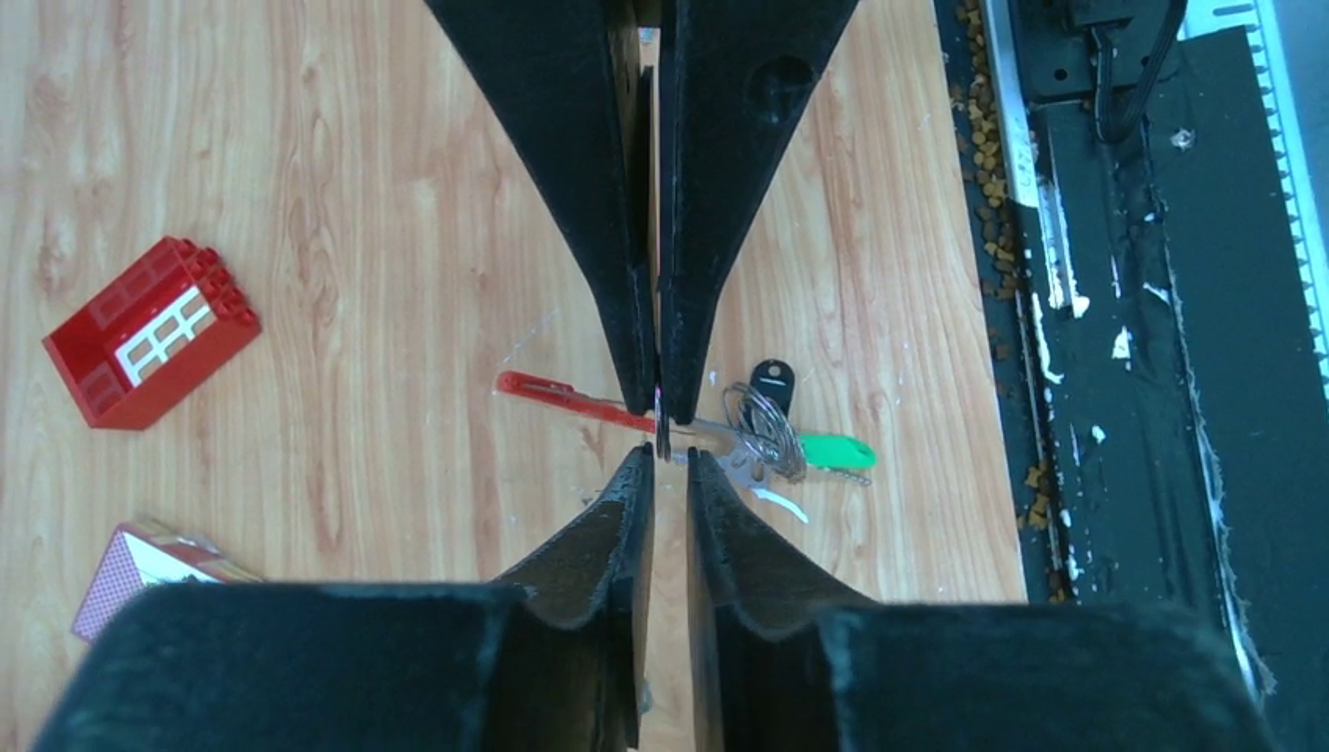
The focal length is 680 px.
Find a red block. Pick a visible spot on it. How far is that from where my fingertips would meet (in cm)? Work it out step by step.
Where the fingertips would meet: pixel (670, 462), depth ≈ 14.9 cm
Red block: pixel (168, 321), depth ≈ 40.8 cm
Forward = object depth - fingertip depth = 40.8 - 14.9 = 25.9 cm
Right of the fingertips ≈ -30.8 cm
Down from the fingertips ≈ -5.4 cm
Total distance = √(forward² + right² + down²) = √(25.9² + (-30.8)² + (-5.4)²) = 40.6 cm
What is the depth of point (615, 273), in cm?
10.8
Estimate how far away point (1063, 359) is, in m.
0.33
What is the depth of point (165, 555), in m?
0.37
